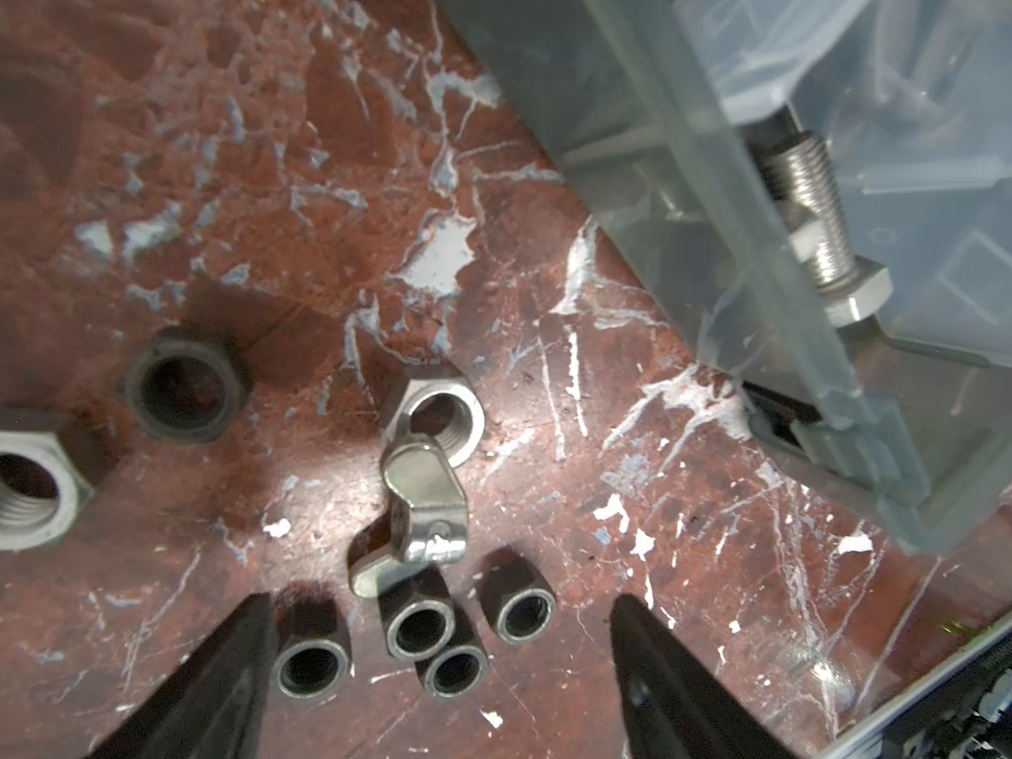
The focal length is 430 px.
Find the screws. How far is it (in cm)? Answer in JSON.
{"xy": [809, 217], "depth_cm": 10.5}
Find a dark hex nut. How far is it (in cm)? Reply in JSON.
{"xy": [185, 388], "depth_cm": 9.6}
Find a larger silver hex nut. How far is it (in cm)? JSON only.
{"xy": [8, 486], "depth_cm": 9.0}
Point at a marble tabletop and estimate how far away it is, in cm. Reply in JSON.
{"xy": [40, 165], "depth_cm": 7.9}
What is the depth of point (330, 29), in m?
0.086
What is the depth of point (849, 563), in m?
0.208
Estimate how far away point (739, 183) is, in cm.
6.7
